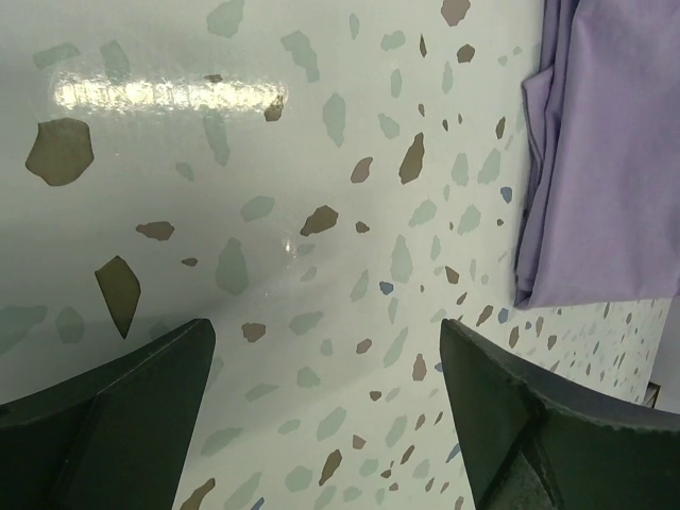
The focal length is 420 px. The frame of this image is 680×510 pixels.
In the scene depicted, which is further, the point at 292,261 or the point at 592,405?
the point at 292,261

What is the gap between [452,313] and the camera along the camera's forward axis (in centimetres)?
25.3

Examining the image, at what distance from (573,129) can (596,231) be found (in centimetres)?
7.8

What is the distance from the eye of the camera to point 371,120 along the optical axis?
175mm

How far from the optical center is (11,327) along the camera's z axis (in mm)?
114

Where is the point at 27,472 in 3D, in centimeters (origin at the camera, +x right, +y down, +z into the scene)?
(-4.7, 3.2, 6.1)

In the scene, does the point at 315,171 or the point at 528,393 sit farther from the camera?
the point at 315,171

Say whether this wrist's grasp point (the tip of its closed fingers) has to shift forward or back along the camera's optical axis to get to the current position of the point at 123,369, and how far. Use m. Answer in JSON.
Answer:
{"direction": "back", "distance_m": 0.054}

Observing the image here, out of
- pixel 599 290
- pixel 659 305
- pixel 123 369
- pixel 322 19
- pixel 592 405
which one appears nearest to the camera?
pixel 592 405

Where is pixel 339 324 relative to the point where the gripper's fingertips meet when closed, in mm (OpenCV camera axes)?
(5, 7, 46)

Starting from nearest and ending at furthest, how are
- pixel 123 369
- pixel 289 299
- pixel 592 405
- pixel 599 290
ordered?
pixel 592 405 < pixel 123 369 < pixel 289 299 < pixel 599 290

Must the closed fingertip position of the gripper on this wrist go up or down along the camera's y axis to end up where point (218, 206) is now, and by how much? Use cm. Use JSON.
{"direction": "up", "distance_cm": 4.2}

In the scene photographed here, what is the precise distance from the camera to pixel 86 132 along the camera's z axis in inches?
4.45

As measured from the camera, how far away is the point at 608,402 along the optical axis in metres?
0.077

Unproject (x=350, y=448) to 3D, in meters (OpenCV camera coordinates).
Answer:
(0.002, 0.103, 0.224)

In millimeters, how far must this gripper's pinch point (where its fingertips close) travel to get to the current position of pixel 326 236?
43

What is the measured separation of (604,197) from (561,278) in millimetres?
60

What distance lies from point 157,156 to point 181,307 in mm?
51

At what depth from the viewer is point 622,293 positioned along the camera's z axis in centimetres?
31.3

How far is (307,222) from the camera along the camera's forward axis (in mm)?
168

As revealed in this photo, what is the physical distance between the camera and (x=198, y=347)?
13.2 cm

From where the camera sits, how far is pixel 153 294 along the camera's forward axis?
0.136 meters

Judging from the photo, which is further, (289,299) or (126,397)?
(289,299)

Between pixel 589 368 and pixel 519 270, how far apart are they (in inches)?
10.32

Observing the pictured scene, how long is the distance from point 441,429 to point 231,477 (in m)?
0.157

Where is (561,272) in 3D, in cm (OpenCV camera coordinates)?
(14.7, 1.0, 28.2)
